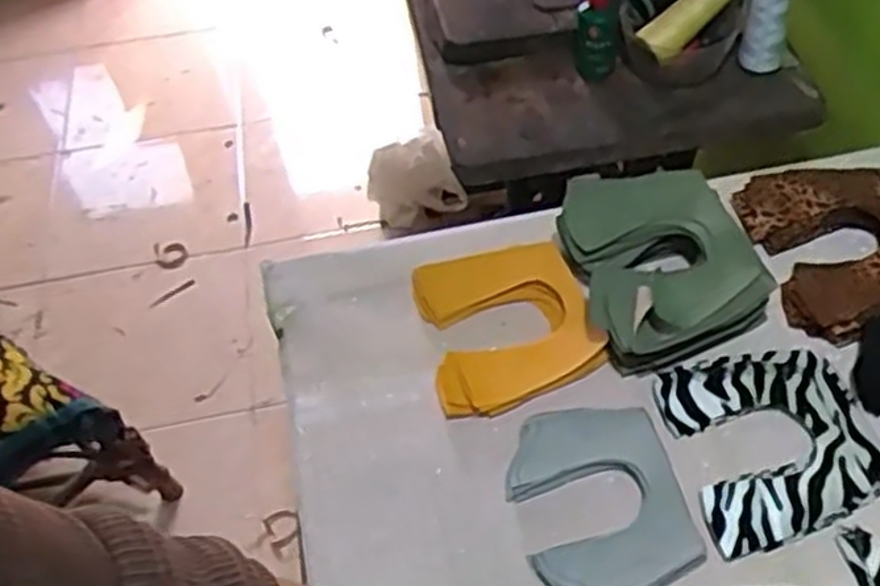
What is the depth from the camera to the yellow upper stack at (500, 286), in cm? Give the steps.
Edge pixels: (435, 380), (607, 338)
Physical size across the view ~ 14.7 cm
Size in the image = sqrt((607 - 435)**2 + (380 - 338)**2) = 177 px
Focal length ~ 920 px
Distance from the camera = focal length * physical size / size in the image = 920 * 14.7 / 177 = 76.4 cm
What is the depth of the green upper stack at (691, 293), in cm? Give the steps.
Edge pixels: (582, 177), (656, 368)
Physical size across the view ~ 17.2 cm
Size in the image = sqrt((656 - 582)**2 + (368 - 177)**2) = 205 px
Distance from the camera = focal length * physical size / size in the image = 920 * 17.2 / 205 = 77.2 cm
